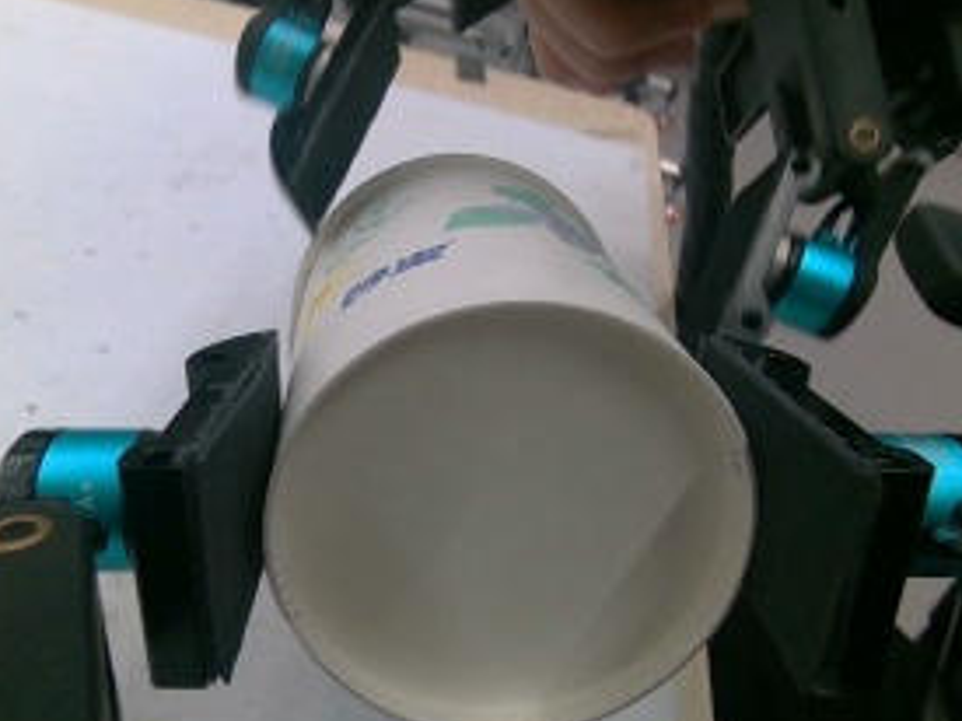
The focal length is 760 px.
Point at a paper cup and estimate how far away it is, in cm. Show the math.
Pixel: (508, 509)
Edges: (283, 419), (751, 485)
Apparent size = √((751 − 283)² + (485 − 419)²) = 473 px
Real size ≈ 5.1 cm
Depth = focal length × real size / apparent size = 760 × 5.1 / 473 = 8.2 cm
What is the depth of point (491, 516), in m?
0.082
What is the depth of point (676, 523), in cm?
8.3
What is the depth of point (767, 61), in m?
0.136
